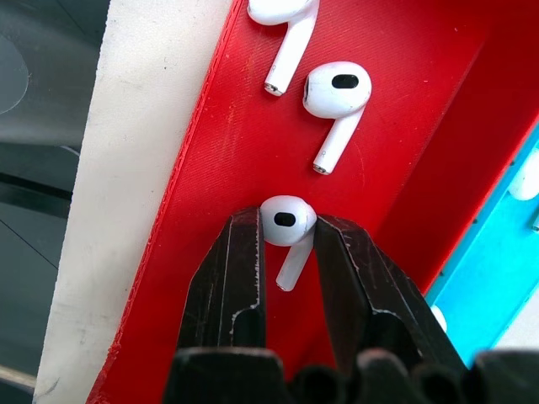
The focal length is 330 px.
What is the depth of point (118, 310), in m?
0.111
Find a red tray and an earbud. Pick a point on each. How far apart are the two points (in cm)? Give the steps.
Red tray: pixel (451, 66), depth ≈ 9.6 cm
Earbud: pixel (339, 86), depth ≈ 8.6 cm
Offset in the image plane ≈ 3.6 cm
Depth offset = 9.6 − 8.6 = 1.0 cm
Distance = √(offset in the image plane² + depth offset²) = √(3.6² + 1.0²) = 3.7 cm
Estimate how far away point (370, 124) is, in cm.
9.9
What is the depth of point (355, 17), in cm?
8.9
